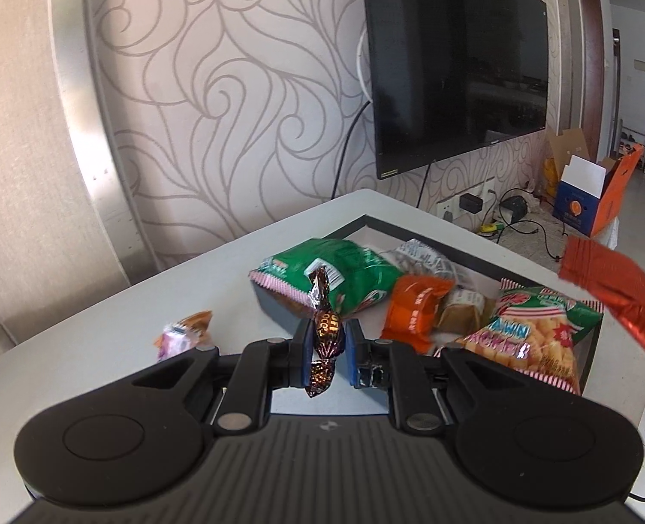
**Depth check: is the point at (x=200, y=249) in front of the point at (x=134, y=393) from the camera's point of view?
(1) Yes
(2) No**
2

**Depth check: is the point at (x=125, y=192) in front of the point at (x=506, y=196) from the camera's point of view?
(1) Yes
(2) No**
1

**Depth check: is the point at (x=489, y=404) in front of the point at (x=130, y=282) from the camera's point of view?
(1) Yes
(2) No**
1

